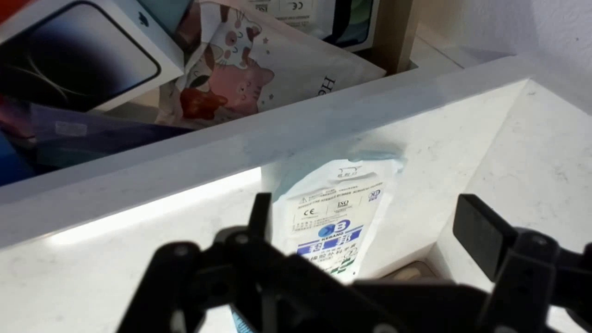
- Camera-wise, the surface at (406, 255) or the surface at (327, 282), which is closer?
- The surface at (327, 282).
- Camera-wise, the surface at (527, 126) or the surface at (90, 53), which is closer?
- The surface at (90, 53).
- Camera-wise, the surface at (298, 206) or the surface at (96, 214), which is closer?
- The surface at (96, 214).
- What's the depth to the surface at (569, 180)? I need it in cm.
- 32.1 centimetres.
